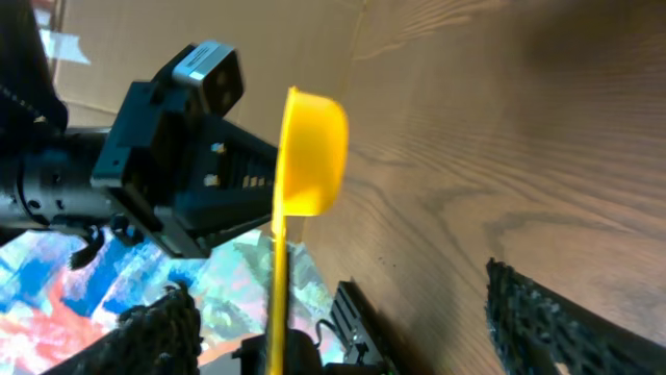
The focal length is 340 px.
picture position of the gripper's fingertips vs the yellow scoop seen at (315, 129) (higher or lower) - Lower
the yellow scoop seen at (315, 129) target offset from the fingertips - Left by 0.7 cm, up by 3.0 cm, forward by 8.2 cm
